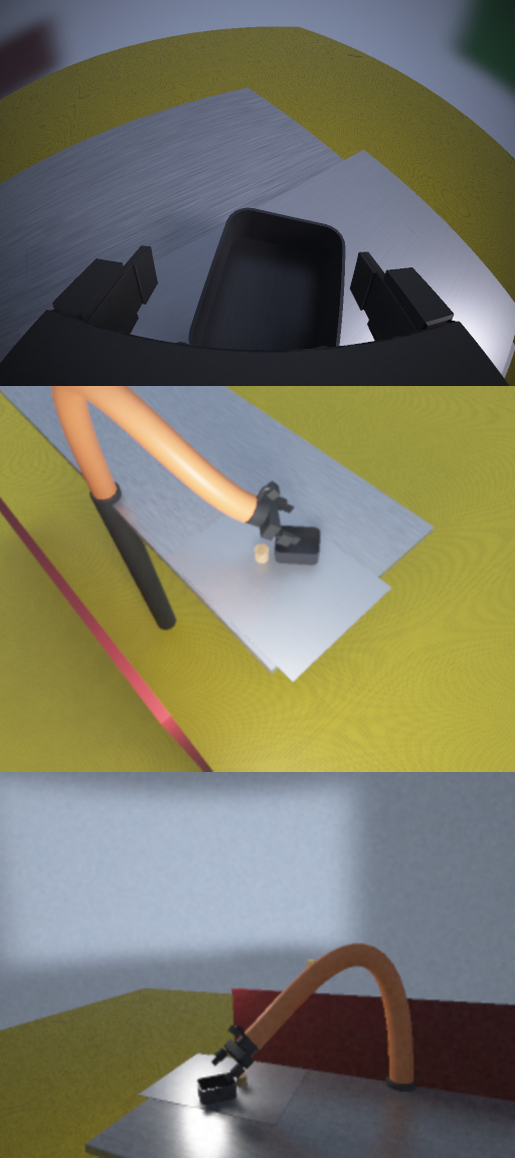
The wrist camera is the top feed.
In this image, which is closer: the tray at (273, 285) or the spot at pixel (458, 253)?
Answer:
the tray at (273, 285)
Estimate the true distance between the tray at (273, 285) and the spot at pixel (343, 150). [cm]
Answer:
Straight line: 167.8cm.
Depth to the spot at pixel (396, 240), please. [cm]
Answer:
About 23.3cm.
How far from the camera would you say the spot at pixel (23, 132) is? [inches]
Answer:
The depth is 62.9in.
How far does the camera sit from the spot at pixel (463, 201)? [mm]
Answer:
Roughly 1497mm.
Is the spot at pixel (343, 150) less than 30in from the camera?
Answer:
no
